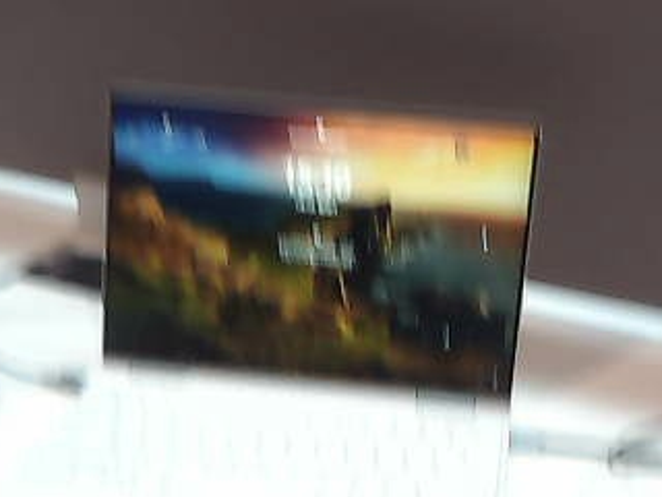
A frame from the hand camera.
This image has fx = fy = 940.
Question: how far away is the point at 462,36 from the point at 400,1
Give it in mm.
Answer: 53 millimeters

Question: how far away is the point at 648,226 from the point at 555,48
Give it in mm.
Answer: 148 millimeters

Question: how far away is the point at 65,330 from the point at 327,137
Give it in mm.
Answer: 271 millimeters

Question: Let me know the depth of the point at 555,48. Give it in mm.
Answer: 671 millimeters

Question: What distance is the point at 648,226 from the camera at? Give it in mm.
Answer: 693 millimeters

